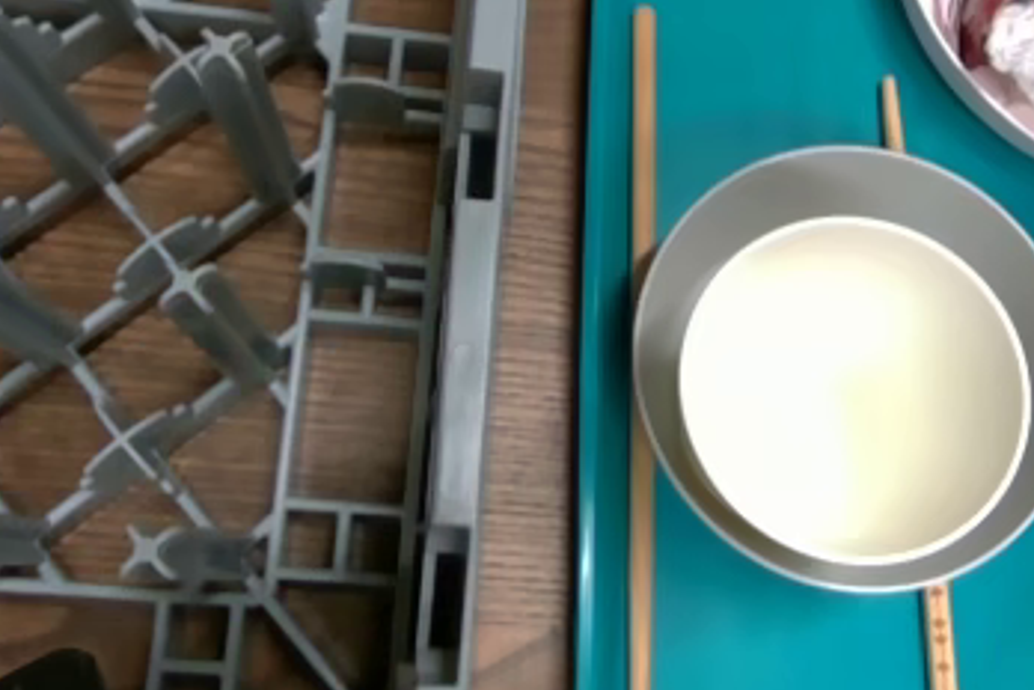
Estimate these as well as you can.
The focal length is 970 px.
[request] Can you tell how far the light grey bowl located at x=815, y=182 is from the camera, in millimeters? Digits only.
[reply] 262
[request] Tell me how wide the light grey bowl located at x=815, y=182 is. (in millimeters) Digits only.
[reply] 118
